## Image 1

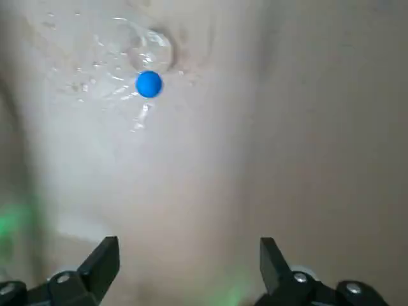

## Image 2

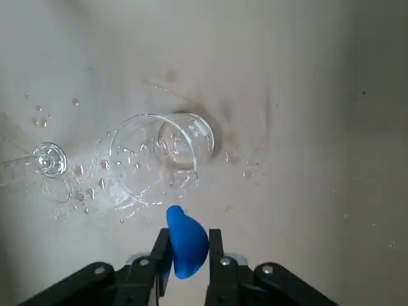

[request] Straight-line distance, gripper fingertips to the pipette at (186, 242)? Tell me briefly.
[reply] Roughly 2.0 cm.
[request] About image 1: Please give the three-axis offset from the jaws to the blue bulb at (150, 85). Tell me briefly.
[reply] Roughly 6.9 cm to the left, 12.9 cm up and 20.7 cm forward.
